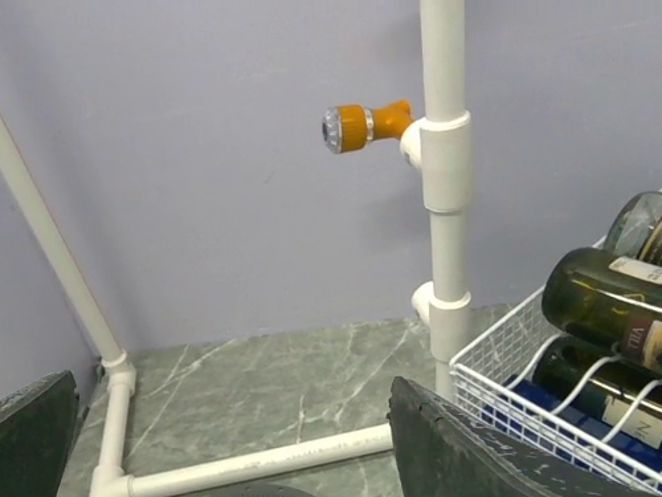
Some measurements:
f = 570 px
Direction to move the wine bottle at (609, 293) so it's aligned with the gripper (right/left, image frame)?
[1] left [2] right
1
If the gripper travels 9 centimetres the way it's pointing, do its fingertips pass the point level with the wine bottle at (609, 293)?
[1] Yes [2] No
2
